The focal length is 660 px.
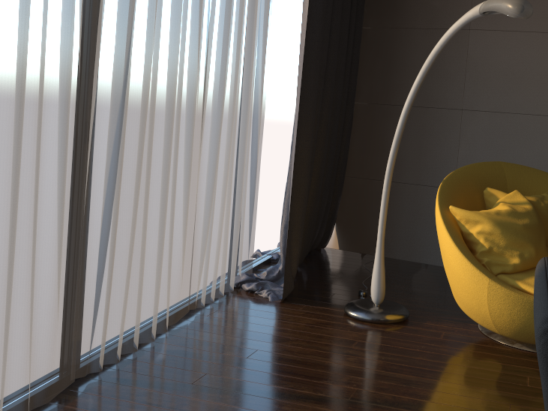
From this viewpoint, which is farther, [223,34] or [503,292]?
[223,34]

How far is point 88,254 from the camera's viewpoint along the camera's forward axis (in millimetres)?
2811

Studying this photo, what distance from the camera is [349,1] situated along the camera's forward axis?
5176 mm

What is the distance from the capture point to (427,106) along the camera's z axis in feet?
18.7

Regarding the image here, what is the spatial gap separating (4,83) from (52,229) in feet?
1.85

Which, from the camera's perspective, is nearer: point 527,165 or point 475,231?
point 475,231

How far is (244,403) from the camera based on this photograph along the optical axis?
2.73 metres

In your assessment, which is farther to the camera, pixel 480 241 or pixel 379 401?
pixel 480 241

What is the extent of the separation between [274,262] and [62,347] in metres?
2.89

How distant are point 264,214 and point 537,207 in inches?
85.9

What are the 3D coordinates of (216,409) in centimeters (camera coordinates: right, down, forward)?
(-22, 79, 267)

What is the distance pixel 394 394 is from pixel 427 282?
2.32 metres

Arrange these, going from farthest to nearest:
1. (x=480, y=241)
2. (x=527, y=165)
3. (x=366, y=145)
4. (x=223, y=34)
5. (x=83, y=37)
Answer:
(x=366, y=145) → (x=527, y=165) → (x=223, y=34) → (x=480, y=241) → (x=83, y=37)

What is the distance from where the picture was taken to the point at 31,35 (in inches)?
91.2

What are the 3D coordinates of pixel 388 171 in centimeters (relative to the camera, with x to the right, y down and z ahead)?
(69, -21, 395)

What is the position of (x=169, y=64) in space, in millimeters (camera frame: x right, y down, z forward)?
(-491, -672, 3222)

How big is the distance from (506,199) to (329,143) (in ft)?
5.89

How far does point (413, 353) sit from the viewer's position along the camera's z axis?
3.40m

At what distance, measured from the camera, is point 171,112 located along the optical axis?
326 cm

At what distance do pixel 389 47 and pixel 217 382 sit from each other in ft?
12.7

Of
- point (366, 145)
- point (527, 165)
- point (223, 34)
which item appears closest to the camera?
point (223, 34)

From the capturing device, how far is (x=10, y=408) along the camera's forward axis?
2465 millimetres

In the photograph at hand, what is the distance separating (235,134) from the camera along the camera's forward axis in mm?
4204
